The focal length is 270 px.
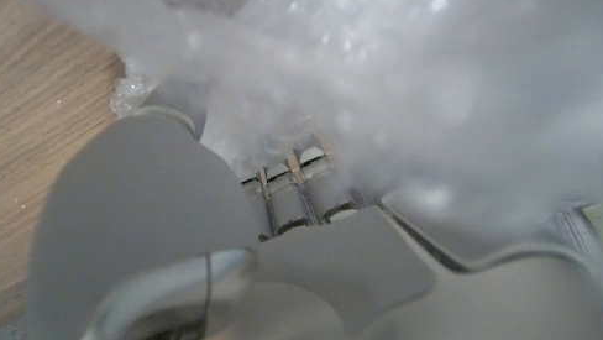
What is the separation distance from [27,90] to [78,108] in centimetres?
2.6

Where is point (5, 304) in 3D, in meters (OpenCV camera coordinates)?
(-0.621, 0.262, 0.490)

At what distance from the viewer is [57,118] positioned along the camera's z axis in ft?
0.46

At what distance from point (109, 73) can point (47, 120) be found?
5.0cm

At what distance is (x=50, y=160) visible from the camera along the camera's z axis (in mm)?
168

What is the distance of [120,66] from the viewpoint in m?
0.13

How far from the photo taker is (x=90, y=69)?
0.12 metres

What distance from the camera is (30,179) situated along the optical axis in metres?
0.18

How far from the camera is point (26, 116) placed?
0.13 metres

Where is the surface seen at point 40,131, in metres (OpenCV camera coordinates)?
(-0.157, -0.021, 0.142)

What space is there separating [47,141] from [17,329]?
1.03 m

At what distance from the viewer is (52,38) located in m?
0.10

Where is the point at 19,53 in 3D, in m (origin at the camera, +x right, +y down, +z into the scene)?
(-0.121, -0.046, 0.100)

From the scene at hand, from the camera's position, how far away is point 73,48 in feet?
0.36

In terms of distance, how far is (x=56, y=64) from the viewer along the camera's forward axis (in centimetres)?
11.3
